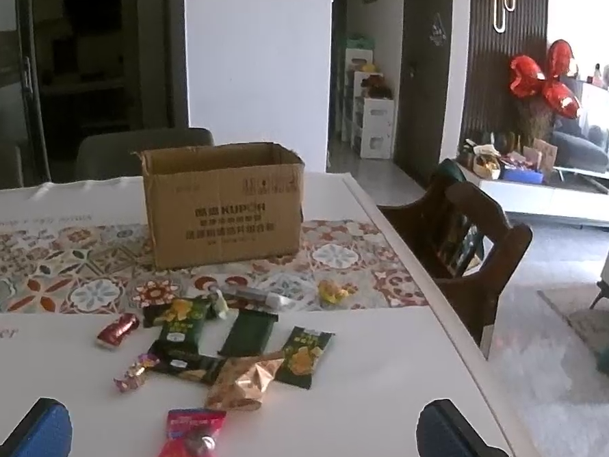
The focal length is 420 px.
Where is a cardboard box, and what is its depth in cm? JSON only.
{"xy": [223, 205], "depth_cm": 59.2}
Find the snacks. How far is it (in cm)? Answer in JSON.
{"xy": [232, 345], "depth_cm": 47.2}
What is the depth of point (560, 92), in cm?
191.5
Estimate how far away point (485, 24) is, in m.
2.013
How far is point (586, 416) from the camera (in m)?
1.107
